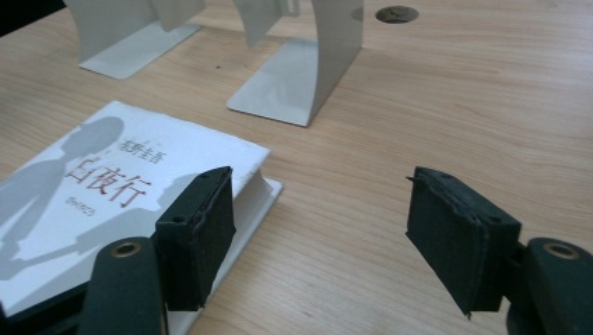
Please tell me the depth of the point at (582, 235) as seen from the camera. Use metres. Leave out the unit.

0.161

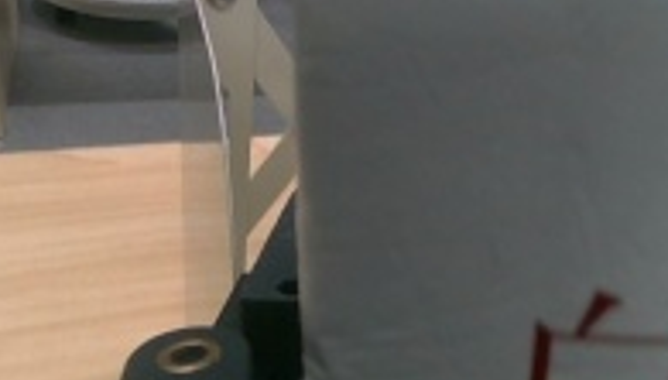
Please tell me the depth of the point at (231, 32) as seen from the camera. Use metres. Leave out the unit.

0.237

